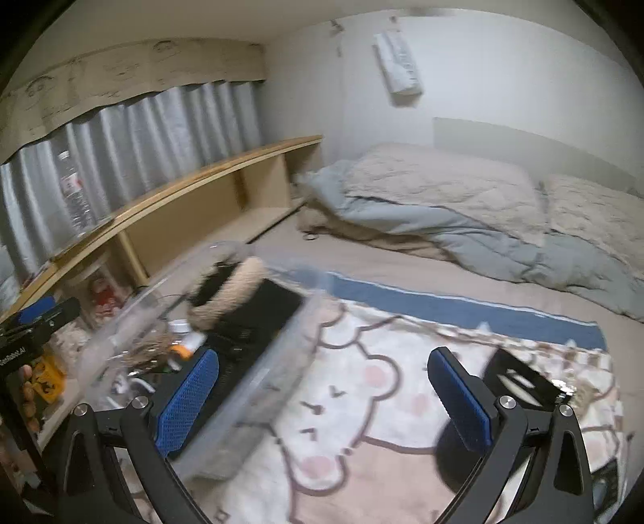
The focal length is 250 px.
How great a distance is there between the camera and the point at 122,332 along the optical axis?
29.2 centimetres

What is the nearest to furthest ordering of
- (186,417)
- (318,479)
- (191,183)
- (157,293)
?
(186,417)
(318,479)
(157,293)
(191,183)

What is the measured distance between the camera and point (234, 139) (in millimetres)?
1015

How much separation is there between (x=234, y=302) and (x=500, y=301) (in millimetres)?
611

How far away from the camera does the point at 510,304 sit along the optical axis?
0.503m

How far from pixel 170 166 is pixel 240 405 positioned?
960 millimetres

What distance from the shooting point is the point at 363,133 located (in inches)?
41.03

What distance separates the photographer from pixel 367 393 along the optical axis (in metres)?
0.395

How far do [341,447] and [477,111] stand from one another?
121.8 cm

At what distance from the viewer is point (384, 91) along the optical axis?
86.9 centimetres

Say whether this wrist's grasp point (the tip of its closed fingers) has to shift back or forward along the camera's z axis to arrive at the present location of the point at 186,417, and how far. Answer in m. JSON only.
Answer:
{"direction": "back", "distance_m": 0.058}

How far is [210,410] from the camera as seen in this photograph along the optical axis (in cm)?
20.2

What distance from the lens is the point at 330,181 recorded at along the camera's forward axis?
2.589 feet

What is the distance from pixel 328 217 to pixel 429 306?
1.527ft

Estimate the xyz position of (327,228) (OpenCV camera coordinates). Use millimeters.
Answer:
(10, -169, 875)

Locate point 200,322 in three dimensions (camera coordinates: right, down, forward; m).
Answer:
(-0.186, 0.070, 0.336)

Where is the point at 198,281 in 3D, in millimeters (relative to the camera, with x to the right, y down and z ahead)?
(-231, 10, 415)

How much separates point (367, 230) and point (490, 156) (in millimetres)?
691

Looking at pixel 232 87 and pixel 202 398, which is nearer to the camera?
pixel 202 398

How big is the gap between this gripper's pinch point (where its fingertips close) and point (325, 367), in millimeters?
357

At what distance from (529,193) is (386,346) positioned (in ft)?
2.160

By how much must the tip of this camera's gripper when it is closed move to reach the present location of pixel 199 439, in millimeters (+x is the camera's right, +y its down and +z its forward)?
(-120, 119, 47)

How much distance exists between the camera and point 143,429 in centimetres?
4.8

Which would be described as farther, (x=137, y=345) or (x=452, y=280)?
(x=452, y=280)

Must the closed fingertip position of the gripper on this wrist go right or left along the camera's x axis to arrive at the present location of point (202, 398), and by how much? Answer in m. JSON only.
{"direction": "left", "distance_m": 0.052}

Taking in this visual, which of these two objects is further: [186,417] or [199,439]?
[199,439]

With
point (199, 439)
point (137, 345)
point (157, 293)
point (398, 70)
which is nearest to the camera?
point (199, 439)
